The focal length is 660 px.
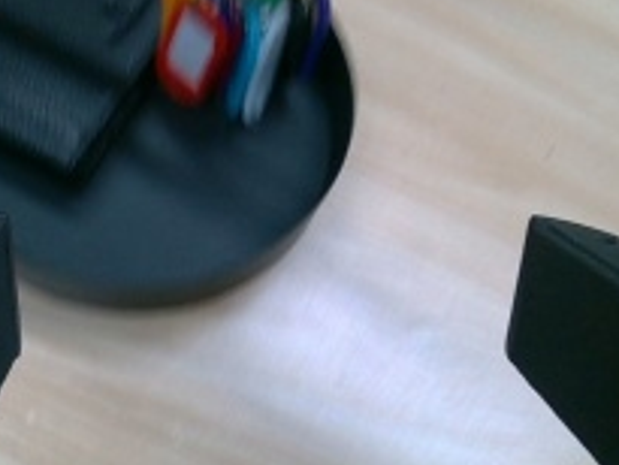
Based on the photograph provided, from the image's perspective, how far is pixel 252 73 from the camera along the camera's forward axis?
0.236 m

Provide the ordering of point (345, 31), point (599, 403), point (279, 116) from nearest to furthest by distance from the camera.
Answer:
point (599, 403) → point (279, 116) → point (345, 31)

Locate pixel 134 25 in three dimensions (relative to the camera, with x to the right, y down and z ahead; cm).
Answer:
(-6.6, -7.8, 24.1)

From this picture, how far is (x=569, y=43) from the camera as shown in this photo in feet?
1.021

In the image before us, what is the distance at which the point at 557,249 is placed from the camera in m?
0.094

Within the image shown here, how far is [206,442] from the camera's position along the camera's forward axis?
204 mm

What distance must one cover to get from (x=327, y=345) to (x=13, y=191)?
4.78 inches

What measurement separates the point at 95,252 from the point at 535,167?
177 millimetres

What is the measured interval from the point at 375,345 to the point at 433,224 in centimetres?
5.4

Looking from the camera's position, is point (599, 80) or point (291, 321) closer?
point (291, 321)

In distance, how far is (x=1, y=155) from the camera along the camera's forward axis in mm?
216

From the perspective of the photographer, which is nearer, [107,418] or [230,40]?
[107,418]

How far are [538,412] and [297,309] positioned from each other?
0.291ft

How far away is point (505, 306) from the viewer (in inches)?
9.86

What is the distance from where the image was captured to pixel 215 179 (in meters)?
0.239

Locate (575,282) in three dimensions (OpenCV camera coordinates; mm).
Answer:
(34, 6, 91)

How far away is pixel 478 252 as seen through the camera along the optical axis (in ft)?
0.842
